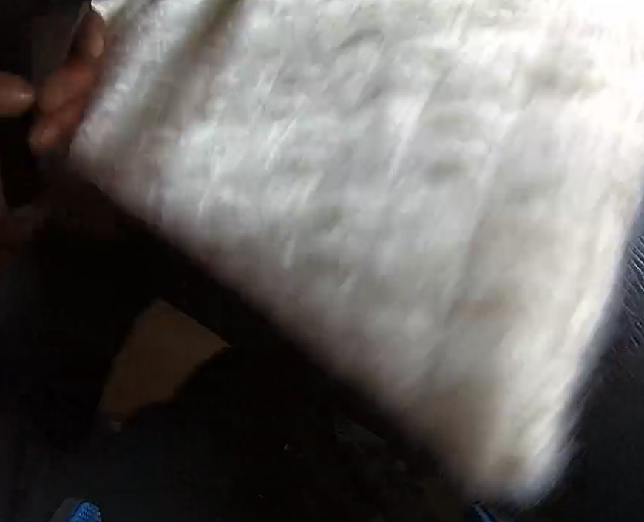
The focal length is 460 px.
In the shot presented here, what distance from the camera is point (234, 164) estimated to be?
137 mm

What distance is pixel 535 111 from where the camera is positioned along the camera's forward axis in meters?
0.104

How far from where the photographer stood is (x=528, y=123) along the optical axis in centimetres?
10.4

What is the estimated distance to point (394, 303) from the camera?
112 millimetres

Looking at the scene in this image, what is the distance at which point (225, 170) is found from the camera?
0.454 ft

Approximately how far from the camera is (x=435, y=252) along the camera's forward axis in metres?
0.109

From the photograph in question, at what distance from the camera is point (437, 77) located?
0.379 ft

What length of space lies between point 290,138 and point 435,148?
0.042 meters

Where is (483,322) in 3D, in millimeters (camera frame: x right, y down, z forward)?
(38, 13, 101)

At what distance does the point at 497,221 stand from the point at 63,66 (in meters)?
0.170

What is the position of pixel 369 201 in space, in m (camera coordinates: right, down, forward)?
(0.012, -0.016, 0.118)

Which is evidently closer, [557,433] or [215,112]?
[557,433]

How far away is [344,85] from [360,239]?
0.154 feet

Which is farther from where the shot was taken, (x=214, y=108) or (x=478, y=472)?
(x=214, y=108)

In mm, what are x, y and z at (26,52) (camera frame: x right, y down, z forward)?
(-102, -84, 130)

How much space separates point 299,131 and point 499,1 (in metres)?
0.075

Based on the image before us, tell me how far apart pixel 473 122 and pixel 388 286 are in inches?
1.91

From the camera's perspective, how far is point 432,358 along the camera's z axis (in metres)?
0.106

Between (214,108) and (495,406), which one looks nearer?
(495,406)

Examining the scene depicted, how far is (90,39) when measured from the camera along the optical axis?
160mm

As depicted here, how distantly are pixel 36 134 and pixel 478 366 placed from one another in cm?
18.8
